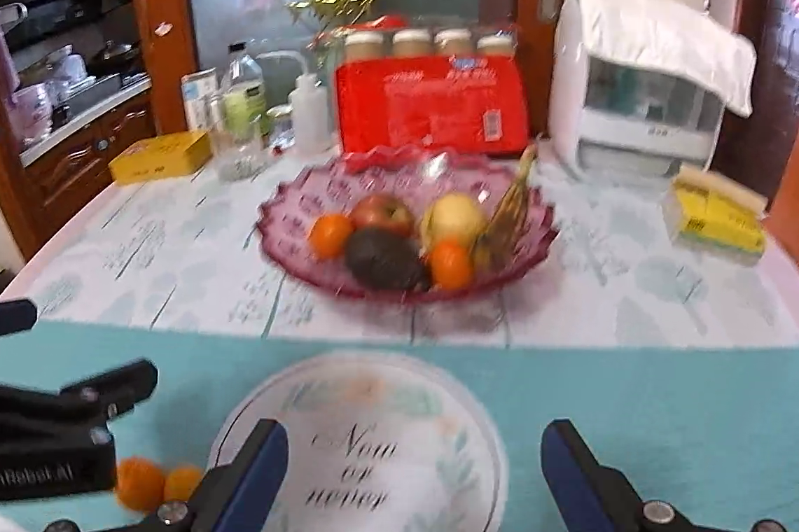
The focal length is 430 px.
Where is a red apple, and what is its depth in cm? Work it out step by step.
Pixel: (379, 209)
Endpoints: (353, 208), (414, 219)
Size in the image = sqrt((414 - 353)**2 + (219 - 208)**2) = 62 px
Physical size ~ 6.0 cm
Depth = focal length * physical size / size in the image = 430 * 6.0 / 62 = 41.6 cm
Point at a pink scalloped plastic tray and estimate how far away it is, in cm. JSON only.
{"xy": [414, 175], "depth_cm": 48.4}
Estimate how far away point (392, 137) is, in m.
0.558
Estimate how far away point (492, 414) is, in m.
0.302
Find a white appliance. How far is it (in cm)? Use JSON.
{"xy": [648, 73], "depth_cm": 46.1}
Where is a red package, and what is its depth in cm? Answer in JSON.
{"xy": [430, 102], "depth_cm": 54.7}
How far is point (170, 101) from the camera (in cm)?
70.2
